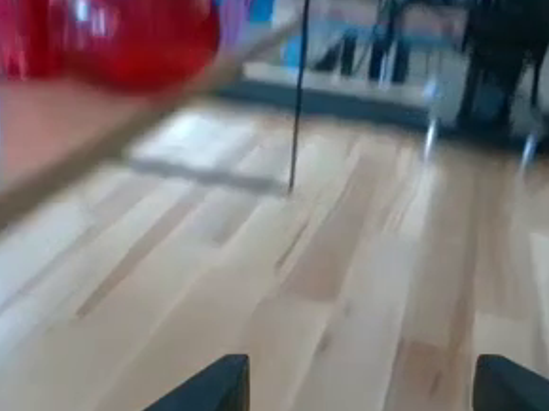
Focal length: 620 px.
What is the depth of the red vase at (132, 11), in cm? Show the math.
Actual size ≈ 6.1 cm
Edge pixels: (52, 11), (214, 11)
Apparent size = 214 - 52 = 162 px
Depth = focal length × actual size / apparent size = 620 × 6.1 / 162 = 23.3 cm
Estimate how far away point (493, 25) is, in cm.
62.6
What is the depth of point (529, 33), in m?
0.621
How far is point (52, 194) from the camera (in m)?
0.181
